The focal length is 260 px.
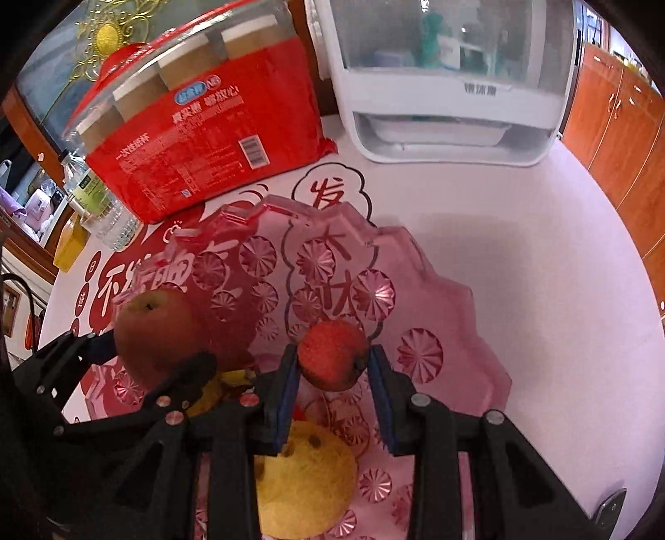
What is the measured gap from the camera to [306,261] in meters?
0.166

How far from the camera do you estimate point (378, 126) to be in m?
0.214

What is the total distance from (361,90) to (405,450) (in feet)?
0.780

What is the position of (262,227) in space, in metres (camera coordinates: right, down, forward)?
(-0.047, -0.040, 0.163)

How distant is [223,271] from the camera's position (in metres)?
0.178

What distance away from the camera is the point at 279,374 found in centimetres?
9.7

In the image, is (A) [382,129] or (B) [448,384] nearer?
(B) [448,384]

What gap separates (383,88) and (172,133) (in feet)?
0.682

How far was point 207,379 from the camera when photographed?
12.3cm

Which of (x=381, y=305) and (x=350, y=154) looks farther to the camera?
(x=350, y=154)

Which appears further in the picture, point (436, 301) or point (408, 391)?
point (436, 301)

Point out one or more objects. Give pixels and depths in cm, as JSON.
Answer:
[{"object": "yellow pear", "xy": [304, 486], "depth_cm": 8.6}, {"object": "small red fruit", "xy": [333, 353], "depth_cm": 10.4}, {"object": "plate", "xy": [437, 290], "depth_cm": 11.6}]

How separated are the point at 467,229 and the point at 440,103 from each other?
0.116 m

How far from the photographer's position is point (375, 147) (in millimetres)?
239

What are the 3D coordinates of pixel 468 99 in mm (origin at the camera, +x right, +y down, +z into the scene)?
(116, -159, 151)

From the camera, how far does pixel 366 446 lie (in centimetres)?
12.9

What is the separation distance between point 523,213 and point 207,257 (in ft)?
0.962

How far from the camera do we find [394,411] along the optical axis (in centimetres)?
7.5
